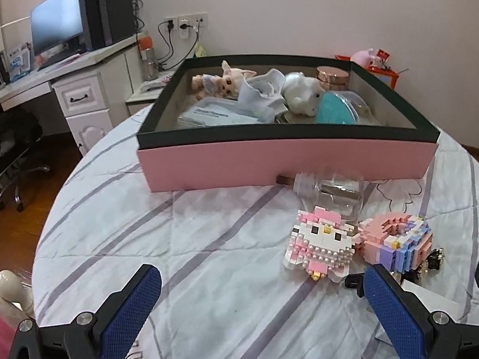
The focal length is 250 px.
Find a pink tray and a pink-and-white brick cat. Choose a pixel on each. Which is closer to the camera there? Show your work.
Pink tray: pixel (286, 163), depth ≈ 19.9 cm
Pink-and-white brick cat: pixel (322, 244), depth ≈ 14.3 cm
Depths: 14.3 < 19.9
Closer: pink-and-white brick cat
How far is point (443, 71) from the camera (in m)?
1.18
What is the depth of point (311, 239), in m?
0.14
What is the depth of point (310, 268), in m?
0.14
